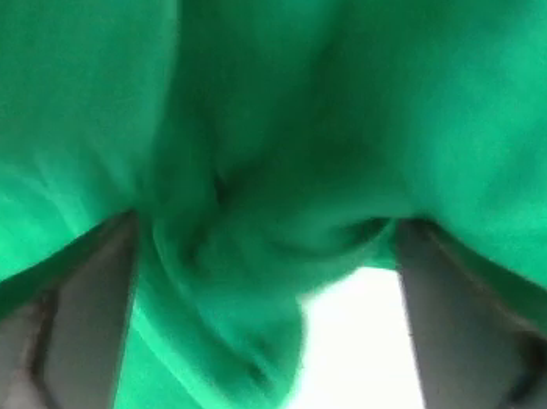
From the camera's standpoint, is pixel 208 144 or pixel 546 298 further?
pixel 208 144

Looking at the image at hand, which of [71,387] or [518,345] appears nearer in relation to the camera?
[518,345]

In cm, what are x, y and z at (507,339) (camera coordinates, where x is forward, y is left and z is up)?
(8.5, -3.2, -1.8)

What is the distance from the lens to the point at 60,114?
127 mm

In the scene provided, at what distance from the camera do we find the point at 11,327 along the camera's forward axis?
0.084m

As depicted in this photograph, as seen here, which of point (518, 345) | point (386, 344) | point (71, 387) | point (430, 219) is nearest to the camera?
point (518, 345)

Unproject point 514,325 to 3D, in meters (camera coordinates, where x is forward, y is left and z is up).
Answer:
(0.082, -0.032, -0.016)

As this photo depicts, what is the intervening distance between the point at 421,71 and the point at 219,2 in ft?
0.143

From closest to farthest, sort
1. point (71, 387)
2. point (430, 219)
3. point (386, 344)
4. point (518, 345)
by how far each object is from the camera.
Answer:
point (518, 345)
point (71, 387)
point (430, 219)
point (386, 344)

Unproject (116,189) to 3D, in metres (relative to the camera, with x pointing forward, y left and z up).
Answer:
(0.132, 0.034, 0.003)

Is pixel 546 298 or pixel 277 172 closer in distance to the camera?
pixel 546 298

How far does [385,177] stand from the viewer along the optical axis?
0.397ft

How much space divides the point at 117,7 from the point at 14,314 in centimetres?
6.7

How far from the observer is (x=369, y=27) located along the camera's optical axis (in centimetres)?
11.8

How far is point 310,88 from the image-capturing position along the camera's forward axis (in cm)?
12.5

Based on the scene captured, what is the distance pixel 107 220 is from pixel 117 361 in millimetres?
30

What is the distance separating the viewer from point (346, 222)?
0.126 meters

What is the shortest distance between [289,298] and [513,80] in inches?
2.50

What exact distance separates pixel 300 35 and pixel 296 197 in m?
0.033

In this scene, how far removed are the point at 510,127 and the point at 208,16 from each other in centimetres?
6.5

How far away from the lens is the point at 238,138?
12.9 centimetres

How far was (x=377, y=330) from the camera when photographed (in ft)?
0.630

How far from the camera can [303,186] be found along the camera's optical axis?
124mm
